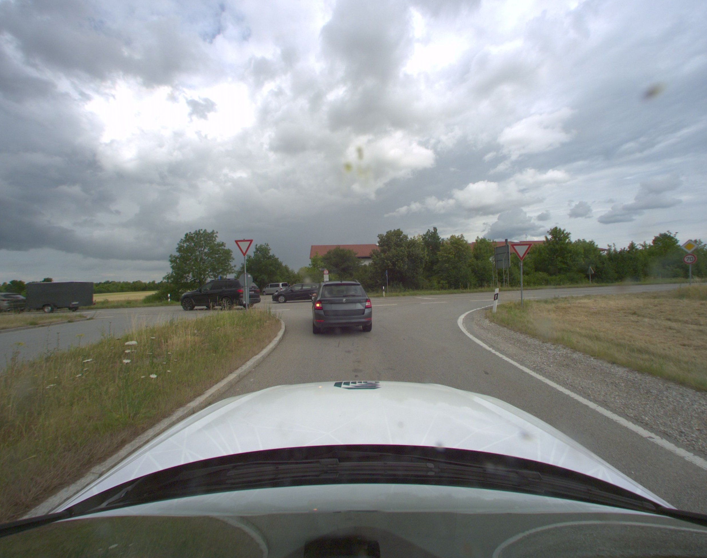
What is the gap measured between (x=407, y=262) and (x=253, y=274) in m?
27.4

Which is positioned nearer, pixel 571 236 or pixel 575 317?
pixel 575 317

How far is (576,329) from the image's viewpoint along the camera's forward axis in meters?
7.36

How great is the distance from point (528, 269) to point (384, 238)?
67.6ft

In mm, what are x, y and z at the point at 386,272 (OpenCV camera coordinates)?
(3533, -644, 29958)

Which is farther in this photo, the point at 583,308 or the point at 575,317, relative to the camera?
the point at 583,308

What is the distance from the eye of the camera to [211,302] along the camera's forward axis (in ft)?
28.2

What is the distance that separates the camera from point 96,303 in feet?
71.9

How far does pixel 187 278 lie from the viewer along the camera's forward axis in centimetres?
3381

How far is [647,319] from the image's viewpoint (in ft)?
27.8

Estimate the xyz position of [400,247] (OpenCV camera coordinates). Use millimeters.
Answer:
(6382, -4251, 37594)

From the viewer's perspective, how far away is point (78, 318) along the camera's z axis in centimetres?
1266

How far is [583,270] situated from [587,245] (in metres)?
4.03

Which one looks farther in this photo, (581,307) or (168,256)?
(168,256)

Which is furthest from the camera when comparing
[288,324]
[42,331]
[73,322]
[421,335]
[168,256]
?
[168,256]

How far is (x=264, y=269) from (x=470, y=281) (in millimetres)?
32766

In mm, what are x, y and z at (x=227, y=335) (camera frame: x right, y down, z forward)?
(-2964, 1330, 6577)

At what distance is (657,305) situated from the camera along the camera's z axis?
36.9ft

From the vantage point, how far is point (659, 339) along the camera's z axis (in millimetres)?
6193

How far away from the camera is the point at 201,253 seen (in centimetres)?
3477

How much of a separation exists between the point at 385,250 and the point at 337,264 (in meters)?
9.51

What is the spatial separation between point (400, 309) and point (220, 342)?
8994 millimetres

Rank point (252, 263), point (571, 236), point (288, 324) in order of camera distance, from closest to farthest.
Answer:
point (288, 324) → point (571, 236) → point (252, 263)
